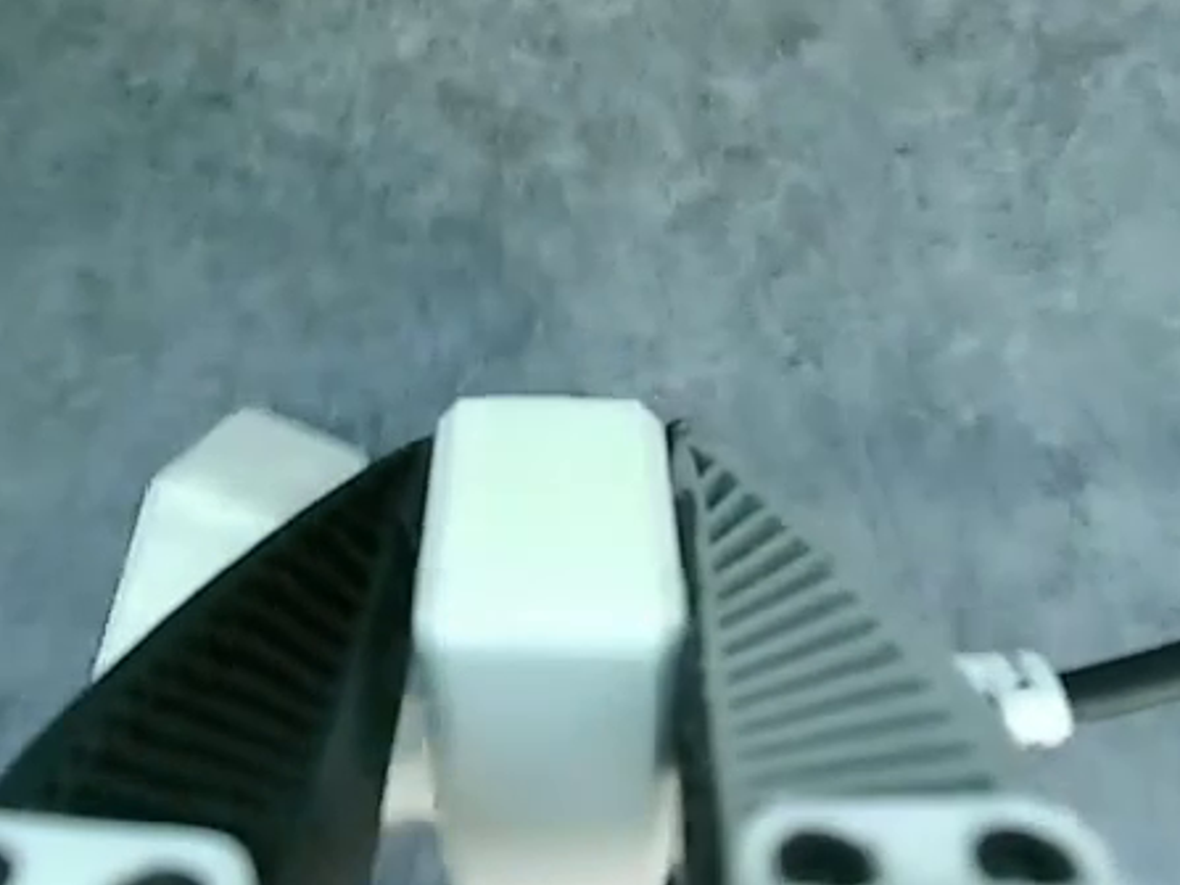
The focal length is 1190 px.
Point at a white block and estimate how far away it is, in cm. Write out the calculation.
Location: (547, 577)
Edge pixels: (421, 672), (671, 672)
Span in the image = 671 − 421 = 250 px
Physical span ≈ 2.2 cm
Depth = focal length × physical span / span in the image = 1190 × 2.2 / 250 = 10.5 cm
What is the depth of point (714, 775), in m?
0.08
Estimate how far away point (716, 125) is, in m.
0.14
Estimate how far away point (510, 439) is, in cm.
11.5
